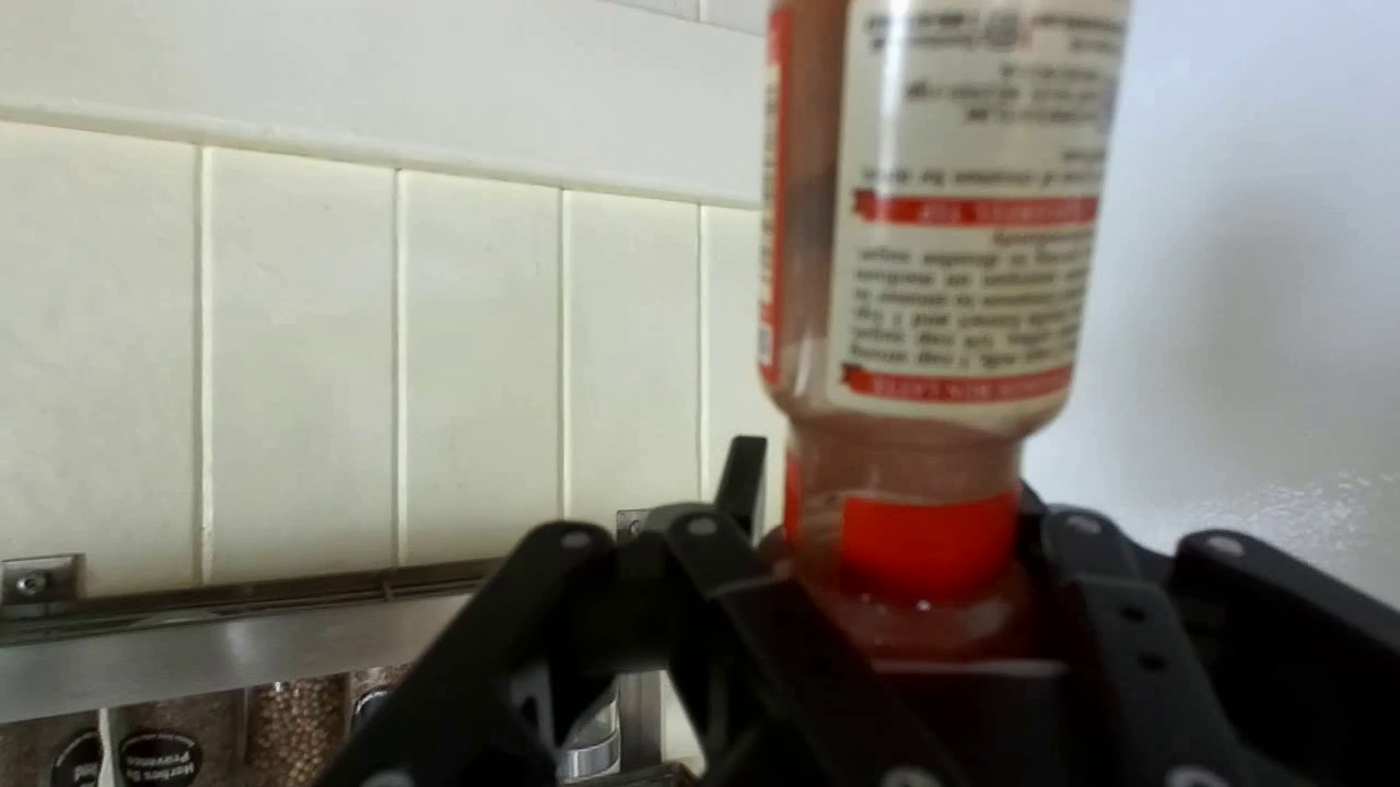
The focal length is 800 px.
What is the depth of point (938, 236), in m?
0.096
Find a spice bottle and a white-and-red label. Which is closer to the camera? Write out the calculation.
Spice bottle: at (293, 706), depth ≈ 32.3 cm
White-and-red label: at (979, 89), depth ≈ 9.0 cm
Depths: 9.0 < 32.3
Answer: white-and-red label
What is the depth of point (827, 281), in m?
0.103
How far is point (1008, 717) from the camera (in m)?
0.088
